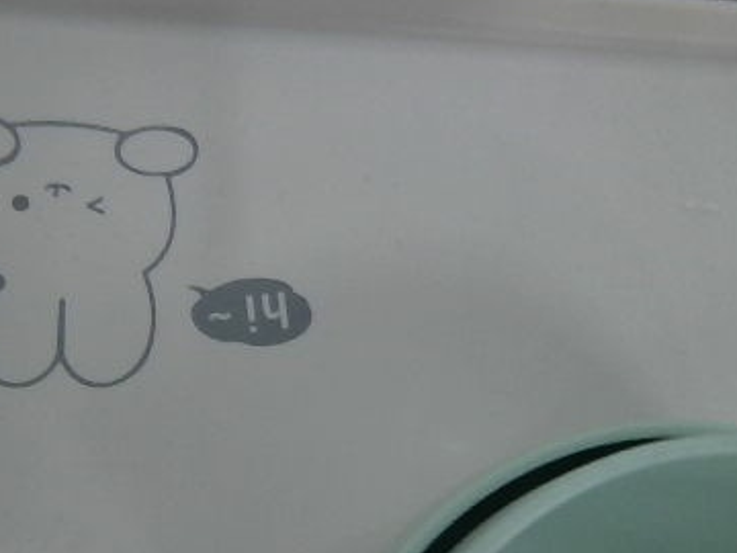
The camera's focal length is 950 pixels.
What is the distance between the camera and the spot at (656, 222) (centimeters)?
It's roughly 25.0 cm from the lens.
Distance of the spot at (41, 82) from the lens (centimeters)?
It's roughly 22.4 cm from the lens.
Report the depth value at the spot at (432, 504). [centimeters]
About 22.8 cm from the camera.
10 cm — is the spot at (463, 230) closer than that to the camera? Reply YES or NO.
NO
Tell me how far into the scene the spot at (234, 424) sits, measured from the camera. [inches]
Roughly 8.7 in.
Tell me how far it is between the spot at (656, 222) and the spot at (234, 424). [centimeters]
The distance is about 11.8 cm.
